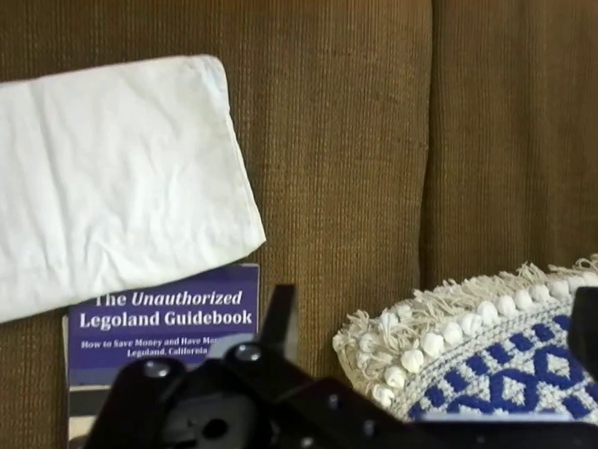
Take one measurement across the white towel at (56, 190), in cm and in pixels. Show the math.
True size ≈ 18.1 cm
Edge pixels: (35, 80), (79, 301)
Apparent size = √((79 − 35)² + (301 − 80)²) = 225 px
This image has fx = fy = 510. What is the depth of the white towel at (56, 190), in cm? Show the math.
Distance = focal length × true size / apparent size = 510 × 18.1 / 225 = 41.0 cm
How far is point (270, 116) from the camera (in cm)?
47.0
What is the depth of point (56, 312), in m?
0.427
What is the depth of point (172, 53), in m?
0.449
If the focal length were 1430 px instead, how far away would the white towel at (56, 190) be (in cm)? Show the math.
Distance = focal length × true size / apparent size = 1430 × 18.1 / 225 = 115.0 cm
